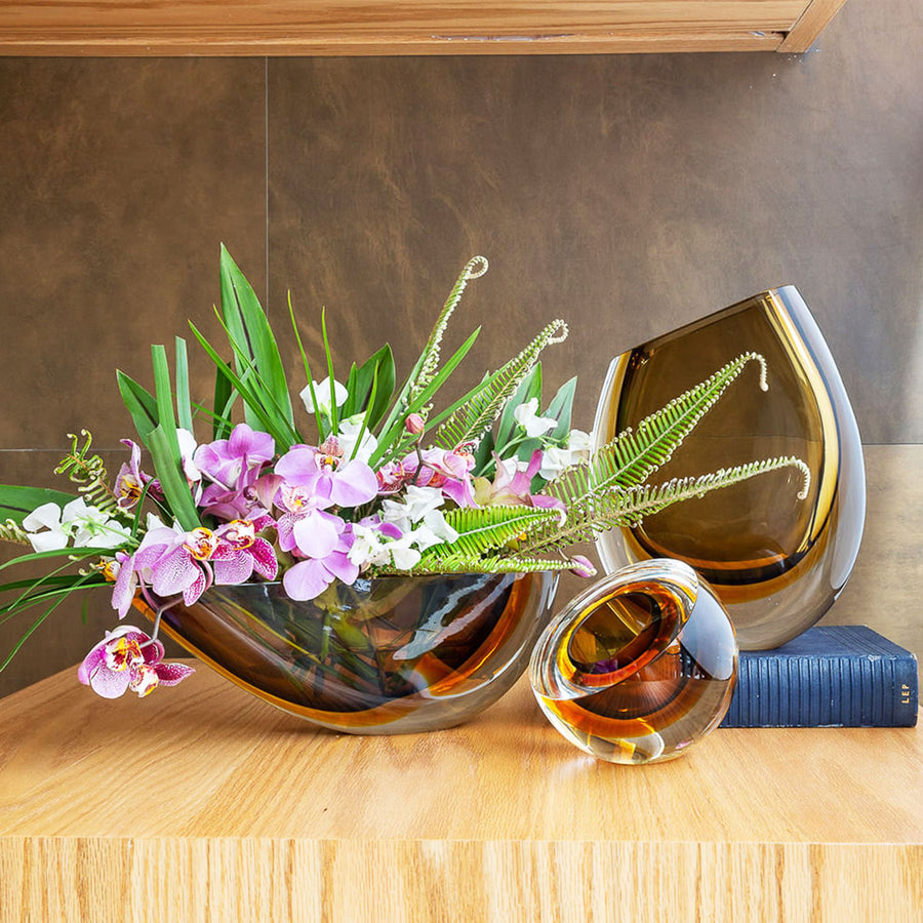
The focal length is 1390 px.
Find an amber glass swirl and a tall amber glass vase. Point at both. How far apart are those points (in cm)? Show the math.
Amber glass swirl: at (373, 647), depth: about 108.3 cm
Tall amber glass vase: at (746, 427), depth: about 122.2 cm
Gap in the image plane: about 36.4 cm
Depth gap = 122.2 - 108.3 = 13.9 cm
Total distance = sqrt(gap in the image plane^2 + depth gap^2) = sqrt(36.4^2 + 13.9^2) = 39.0 cm
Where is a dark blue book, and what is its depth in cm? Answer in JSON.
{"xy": [828, 682], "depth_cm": 117.3}
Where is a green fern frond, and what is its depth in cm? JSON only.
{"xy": [649, 503], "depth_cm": 107.2}
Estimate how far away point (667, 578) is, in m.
1.042
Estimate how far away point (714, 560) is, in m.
1.214
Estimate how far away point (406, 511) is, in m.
1.068
